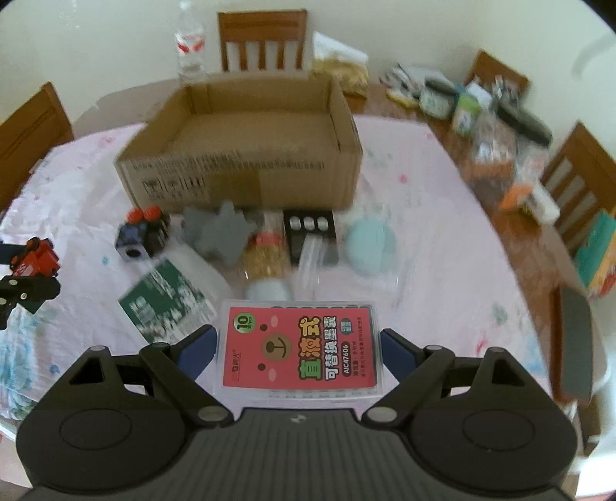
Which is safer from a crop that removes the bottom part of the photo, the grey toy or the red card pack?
the grey toy
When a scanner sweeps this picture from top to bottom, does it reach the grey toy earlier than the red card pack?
yes
